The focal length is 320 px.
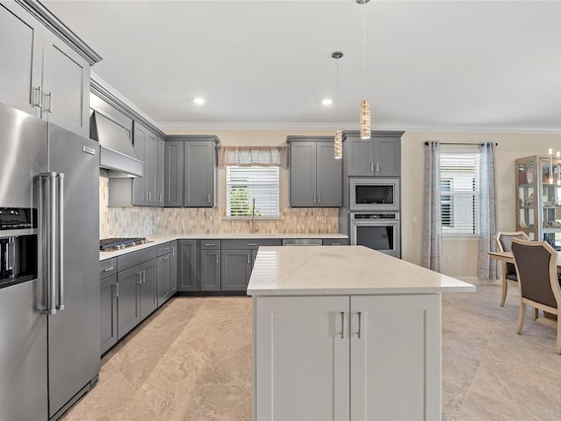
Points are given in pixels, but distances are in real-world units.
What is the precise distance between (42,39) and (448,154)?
559 cm

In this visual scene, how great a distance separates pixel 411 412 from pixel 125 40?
132 inches

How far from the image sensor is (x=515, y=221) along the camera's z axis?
548cm

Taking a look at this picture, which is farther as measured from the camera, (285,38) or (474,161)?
(474,161)

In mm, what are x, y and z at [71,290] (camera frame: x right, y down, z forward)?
(-1298, 493, 1942)

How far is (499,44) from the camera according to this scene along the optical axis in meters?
2.83

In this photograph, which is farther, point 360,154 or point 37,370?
point 360,154

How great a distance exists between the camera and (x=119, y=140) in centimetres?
333

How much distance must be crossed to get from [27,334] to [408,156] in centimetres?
537

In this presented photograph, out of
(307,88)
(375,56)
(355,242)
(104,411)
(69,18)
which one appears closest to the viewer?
(104,411)

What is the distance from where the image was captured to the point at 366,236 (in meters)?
4.69

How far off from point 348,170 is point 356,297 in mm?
3410

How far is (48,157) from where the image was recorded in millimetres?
1760

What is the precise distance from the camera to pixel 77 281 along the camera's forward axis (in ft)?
6.55

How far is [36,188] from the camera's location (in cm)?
167

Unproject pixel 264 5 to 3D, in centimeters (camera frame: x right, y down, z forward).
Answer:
(-12, -149, 228)

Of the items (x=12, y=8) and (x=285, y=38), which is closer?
(x=12, y=8)

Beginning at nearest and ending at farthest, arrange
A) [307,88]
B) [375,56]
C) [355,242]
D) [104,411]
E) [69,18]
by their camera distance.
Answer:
[104,411]
[69,18]
[375,56]
[307,88]
[355,242]

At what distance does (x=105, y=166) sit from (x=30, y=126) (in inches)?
48.1

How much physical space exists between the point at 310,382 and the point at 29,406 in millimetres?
1477

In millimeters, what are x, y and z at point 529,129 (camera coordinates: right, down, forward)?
(4294, -1387, 5484)

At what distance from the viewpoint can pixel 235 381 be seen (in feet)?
7.61

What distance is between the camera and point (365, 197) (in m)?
4.75
